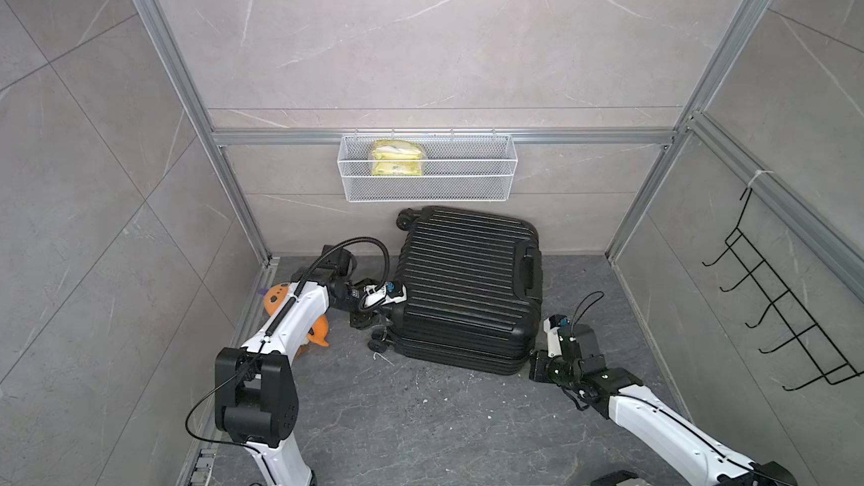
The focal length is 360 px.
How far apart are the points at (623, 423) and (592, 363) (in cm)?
11.6
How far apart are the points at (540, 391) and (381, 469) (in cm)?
43.6
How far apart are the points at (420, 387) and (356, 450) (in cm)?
21.1
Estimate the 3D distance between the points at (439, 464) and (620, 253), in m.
0.921
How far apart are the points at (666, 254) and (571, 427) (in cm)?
56.1
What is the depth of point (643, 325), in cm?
111.7
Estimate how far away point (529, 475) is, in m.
0.803
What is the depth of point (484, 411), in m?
0.897
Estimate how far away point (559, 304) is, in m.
1.103
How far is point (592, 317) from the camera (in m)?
1.075
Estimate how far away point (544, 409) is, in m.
0.902
